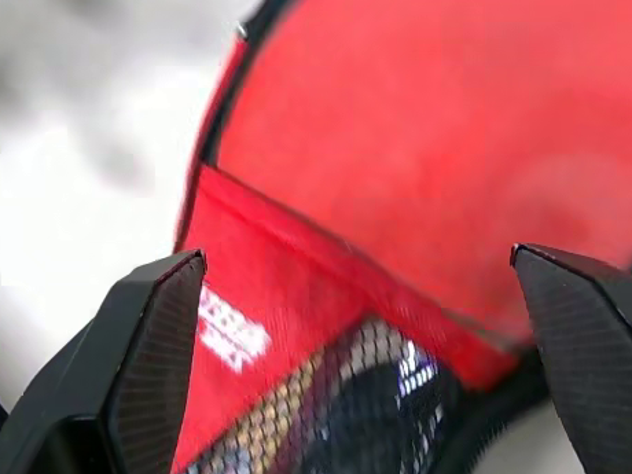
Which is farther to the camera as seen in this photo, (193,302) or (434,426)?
(434,426)

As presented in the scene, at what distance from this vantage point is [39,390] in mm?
62

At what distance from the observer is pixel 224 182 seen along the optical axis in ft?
0.599

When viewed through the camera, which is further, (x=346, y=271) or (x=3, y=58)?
(x=3, y=58)

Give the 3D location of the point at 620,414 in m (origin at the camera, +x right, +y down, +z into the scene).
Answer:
(0.040, 0.023, 0.071)

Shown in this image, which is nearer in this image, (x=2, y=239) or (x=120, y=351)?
(x=120, y=351)

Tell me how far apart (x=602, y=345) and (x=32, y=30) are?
1.065ft

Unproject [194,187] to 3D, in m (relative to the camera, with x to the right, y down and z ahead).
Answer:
(-0.043, -0.018, 0.191)

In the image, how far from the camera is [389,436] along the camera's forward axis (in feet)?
0.454

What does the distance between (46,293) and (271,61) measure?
5.58 inches

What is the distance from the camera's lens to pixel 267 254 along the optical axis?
0.168m

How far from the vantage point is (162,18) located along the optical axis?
25.3 cm

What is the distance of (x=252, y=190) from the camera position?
7.09 inches

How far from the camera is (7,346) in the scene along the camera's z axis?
9.29 inches

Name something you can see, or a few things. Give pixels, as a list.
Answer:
- table tennis paddle (474, 96)

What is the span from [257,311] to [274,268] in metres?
0.014

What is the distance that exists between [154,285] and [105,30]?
23.7 centimetres

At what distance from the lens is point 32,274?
9.53 inches
